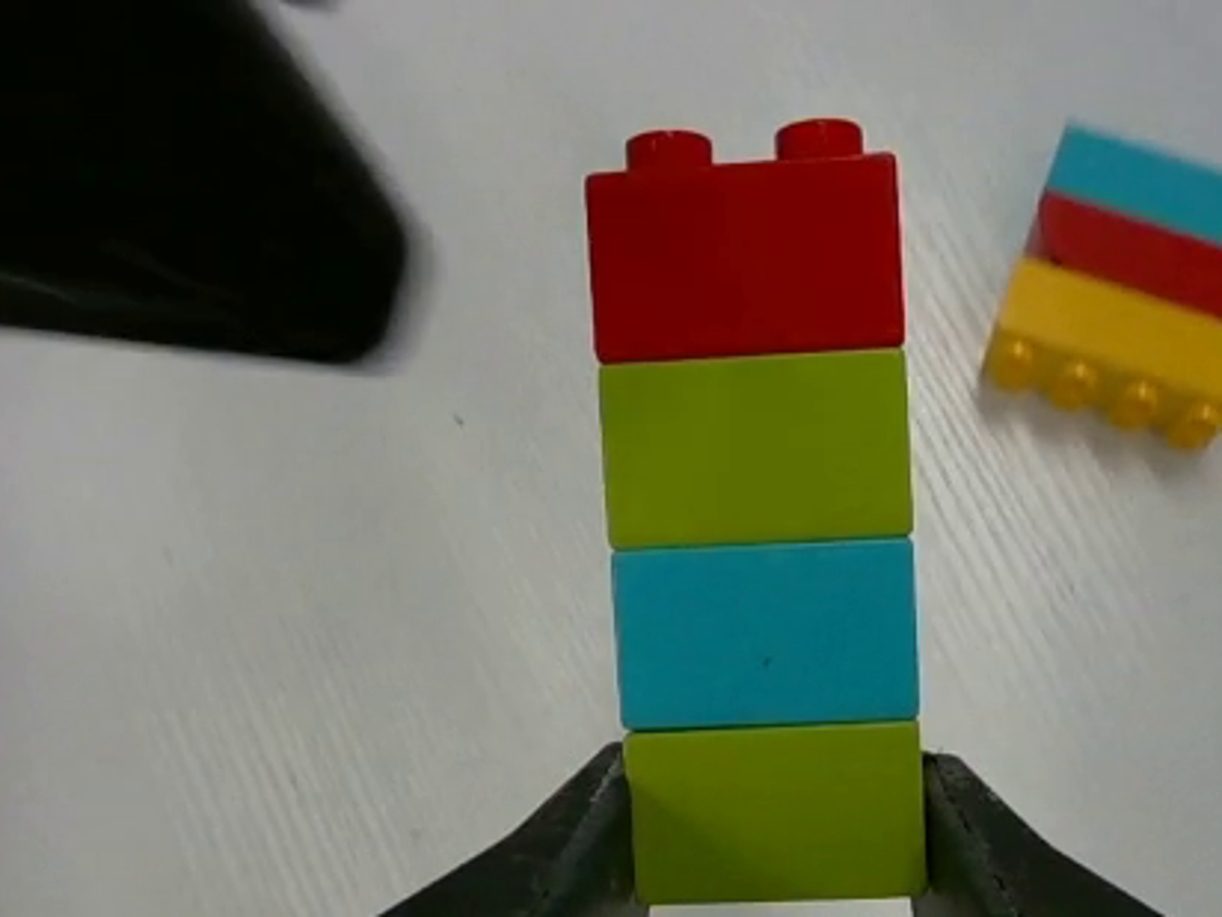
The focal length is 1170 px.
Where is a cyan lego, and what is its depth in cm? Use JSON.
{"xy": [740, 636], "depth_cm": 11.9}
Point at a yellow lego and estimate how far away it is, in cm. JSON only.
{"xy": [1167, 369], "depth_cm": 27.7}
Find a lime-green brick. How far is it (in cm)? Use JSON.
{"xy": [725, 449], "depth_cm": 11.6}
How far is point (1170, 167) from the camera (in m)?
0.285
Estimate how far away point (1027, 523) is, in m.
0.304
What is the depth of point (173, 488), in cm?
31.5
